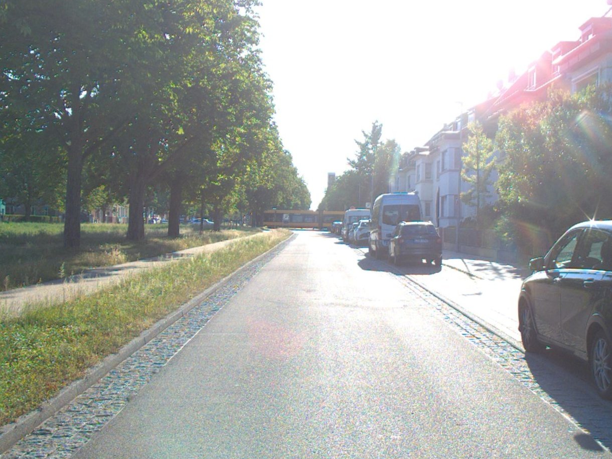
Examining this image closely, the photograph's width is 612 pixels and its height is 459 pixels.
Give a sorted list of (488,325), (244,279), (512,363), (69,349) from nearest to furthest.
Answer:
(69,349), (512,363), (488,325), (244,279)

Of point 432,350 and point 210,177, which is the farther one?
point 210,177

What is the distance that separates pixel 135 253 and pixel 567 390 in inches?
936

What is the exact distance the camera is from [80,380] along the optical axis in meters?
7.57

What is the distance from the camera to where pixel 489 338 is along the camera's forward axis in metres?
11.3

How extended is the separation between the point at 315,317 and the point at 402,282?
9168mm

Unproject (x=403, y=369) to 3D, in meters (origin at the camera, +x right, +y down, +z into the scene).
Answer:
(1.02, 1.39, 8.41)

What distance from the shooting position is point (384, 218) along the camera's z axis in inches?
1302

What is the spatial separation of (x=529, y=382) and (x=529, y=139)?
16.7 meters

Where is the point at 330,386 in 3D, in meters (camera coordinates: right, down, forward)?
(0.23, 1.37, 7.45)

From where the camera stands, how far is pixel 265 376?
7.98 metres

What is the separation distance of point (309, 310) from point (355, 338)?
10.9 feet

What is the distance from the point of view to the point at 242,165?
47650mm

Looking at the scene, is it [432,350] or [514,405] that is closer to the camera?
[514,405]

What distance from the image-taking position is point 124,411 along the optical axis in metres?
6.74

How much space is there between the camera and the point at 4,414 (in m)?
5.97

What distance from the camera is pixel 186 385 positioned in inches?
296

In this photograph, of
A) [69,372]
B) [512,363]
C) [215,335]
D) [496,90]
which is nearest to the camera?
[69,372]

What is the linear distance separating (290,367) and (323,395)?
1405 mm

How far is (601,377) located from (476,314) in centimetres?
639

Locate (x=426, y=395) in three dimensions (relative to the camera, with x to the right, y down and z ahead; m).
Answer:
(1.07, 1.41, 7.19)

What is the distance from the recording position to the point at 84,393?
731 cm

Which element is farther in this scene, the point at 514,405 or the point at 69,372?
the point at 69,372
